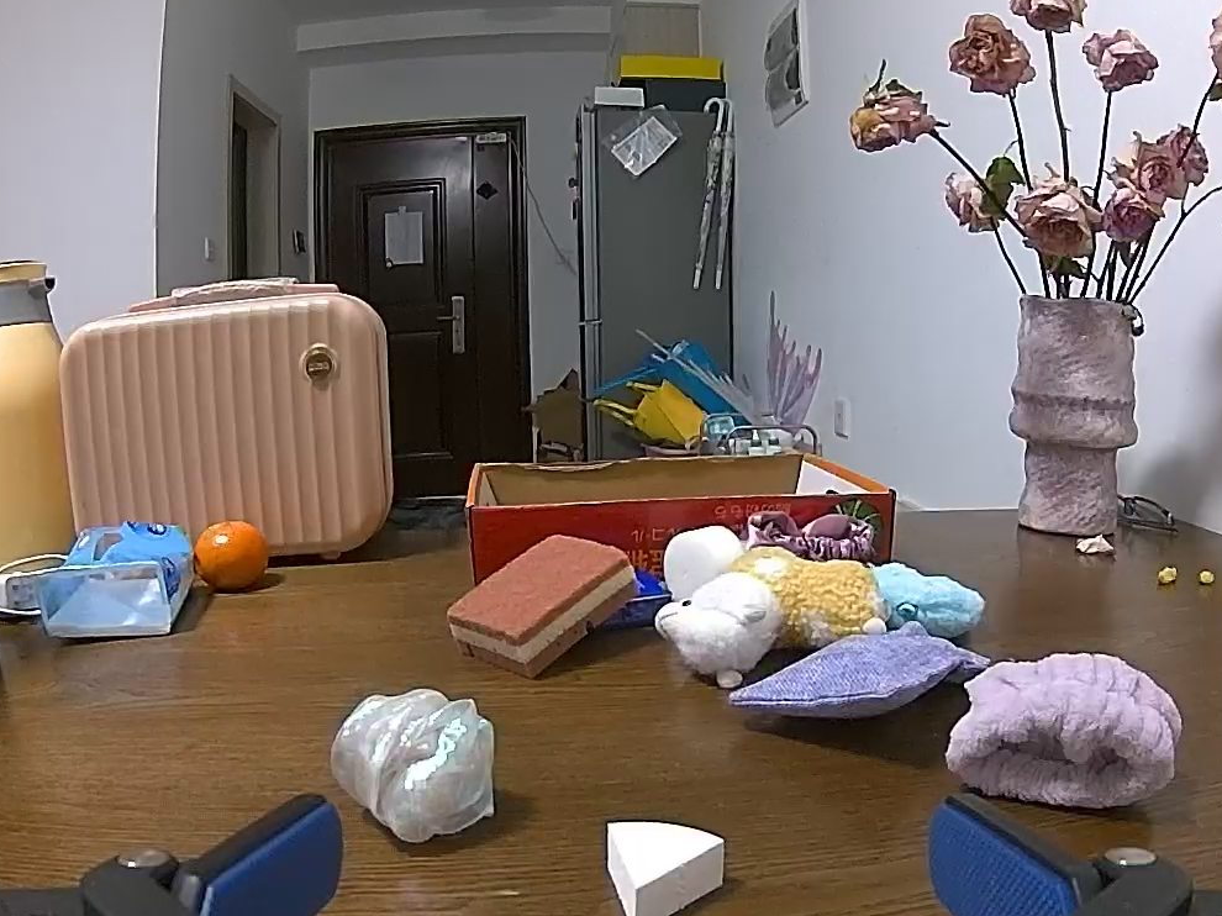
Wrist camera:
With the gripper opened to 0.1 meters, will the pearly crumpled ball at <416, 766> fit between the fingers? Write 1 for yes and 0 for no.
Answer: 1
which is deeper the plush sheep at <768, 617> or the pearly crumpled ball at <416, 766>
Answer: The plush sheep.
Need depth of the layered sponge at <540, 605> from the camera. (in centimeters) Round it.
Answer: 54 centimeters.
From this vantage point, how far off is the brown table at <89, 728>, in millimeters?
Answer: 451 millimeters.
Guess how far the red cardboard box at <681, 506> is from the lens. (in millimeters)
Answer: 682 millimeters.
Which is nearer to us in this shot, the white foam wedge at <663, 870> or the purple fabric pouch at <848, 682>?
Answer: The white foam wedge.
